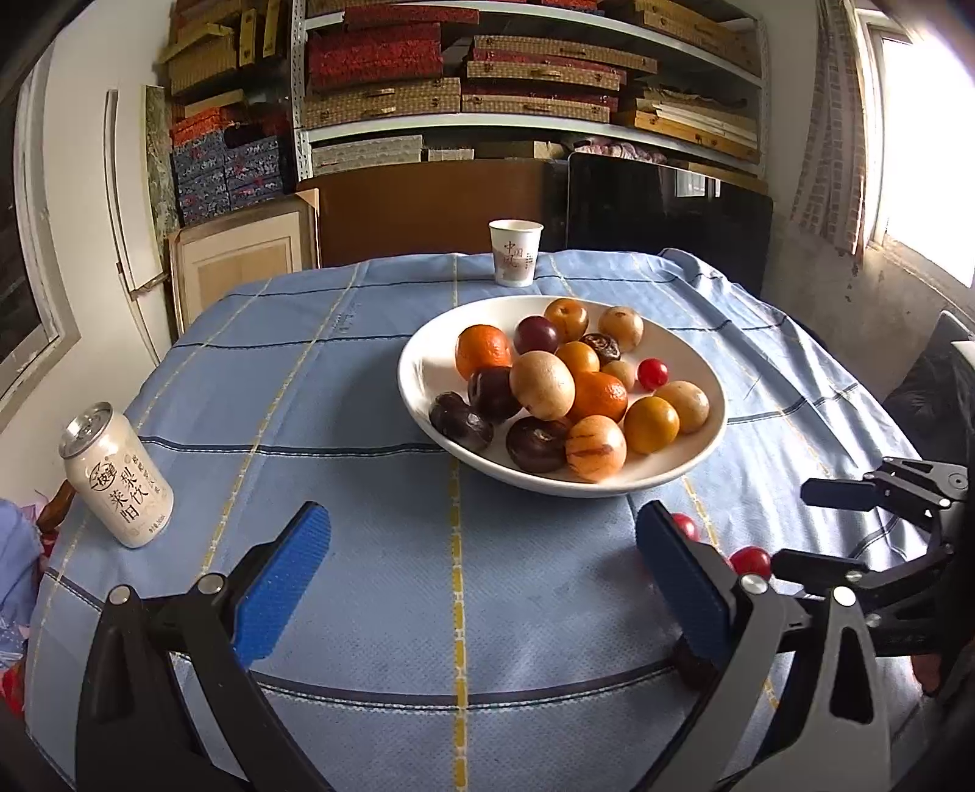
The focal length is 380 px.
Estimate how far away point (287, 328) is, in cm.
40.6
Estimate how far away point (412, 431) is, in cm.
26.9
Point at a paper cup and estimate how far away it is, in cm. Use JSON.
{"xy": [516, 240], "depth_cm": 44.9}
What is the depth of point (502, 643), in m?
0.152
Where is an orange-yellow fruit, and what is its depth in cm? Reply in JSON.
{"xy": [651, 424], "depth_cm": 21.8}
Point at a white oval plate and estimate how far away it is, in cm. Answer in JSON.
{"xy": [428, 372], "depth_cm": 29.3}
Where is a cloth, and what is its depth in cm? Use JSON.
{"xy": [272, 408], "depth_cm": 28.7}
